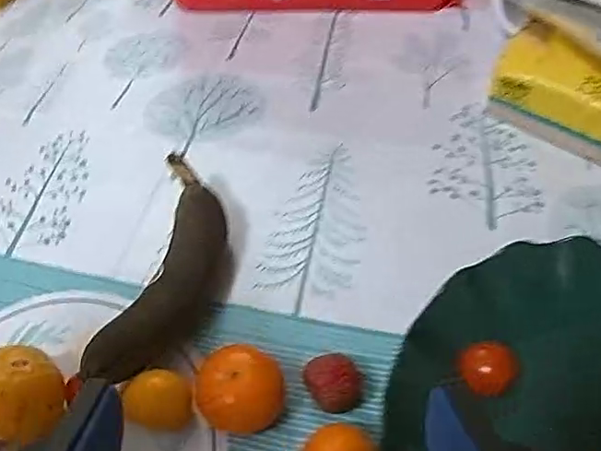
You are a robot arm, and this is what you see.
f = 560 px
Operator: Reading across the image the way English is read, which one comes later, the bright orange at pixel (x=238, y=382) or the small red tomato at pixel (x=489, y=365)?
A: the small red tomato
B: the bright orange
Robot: A
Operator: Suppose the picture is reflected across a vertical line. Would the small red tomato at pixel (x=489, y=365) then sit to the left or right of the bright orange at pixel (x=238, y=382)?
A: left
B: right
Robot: A
